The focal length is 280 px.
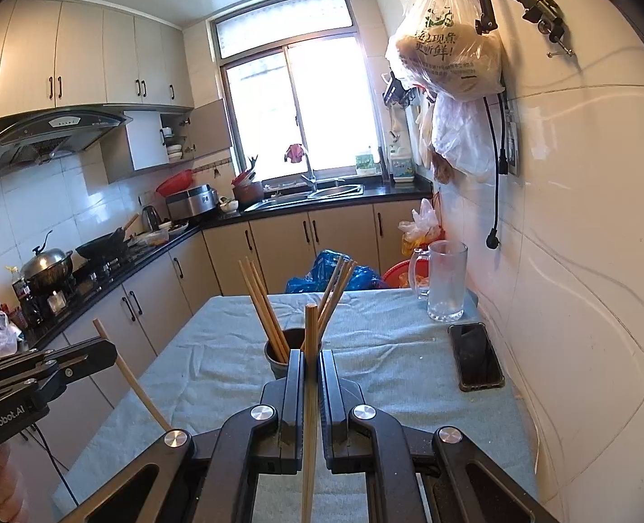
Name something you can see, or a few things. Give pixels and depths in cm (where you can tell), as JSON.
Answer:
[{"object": "glass mug", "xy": [446, 281]}, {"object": "black phone", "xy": [476, 357], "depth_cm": 40.0}]

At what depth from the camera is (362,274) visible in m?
0.878

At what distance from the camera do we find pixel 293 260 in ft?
5.535

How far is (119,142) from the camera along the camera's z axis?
1294 mm

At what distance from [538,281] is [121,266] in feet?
5.335

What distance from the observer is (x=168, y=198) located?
1.629 metres

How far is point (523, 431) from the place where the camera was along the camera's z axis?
0.254 m

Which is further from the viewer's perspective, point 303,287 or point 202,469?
point 303,287

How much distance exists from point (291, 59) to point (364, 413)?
2363mm

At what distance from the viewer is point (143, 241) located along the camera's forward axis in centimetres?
143.1

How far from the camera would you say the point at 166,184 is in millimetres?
1837

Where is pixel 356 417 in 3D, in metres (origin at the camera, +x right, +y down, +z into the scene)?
(0.011, 0.046, 0.073)

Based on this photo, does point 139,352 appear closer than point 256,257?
Yes

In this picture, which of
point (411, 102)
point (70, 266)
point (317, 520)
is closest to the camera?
point (317, 520)

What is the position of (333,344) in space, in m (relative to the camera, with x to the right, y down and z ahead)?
(0.023, 0.159, 0.515)

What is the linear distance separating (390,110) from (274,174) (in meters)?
1.031

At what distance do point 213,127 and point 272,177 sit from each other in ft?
2.157

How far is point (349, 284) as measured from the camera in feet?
2.796
